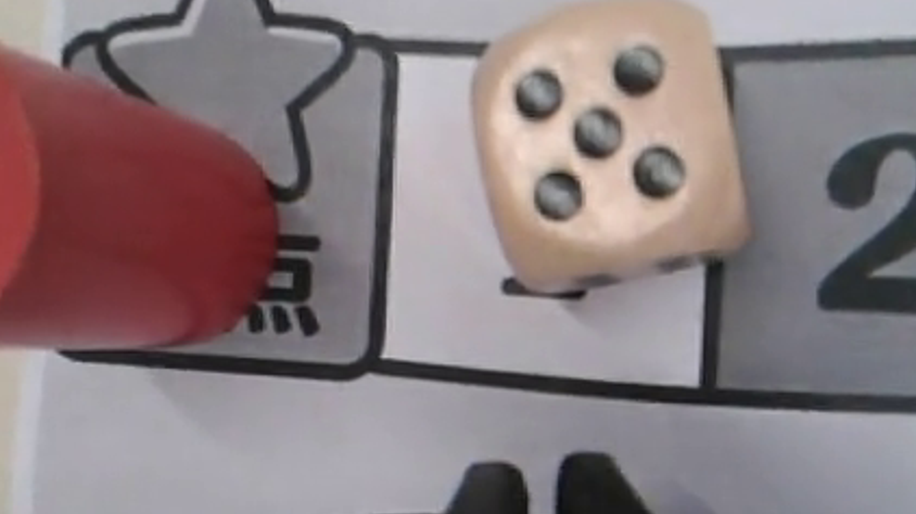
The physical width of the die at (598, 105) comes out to 2.9 cm.
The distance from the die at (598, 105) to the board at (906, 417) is 6.0 cm.
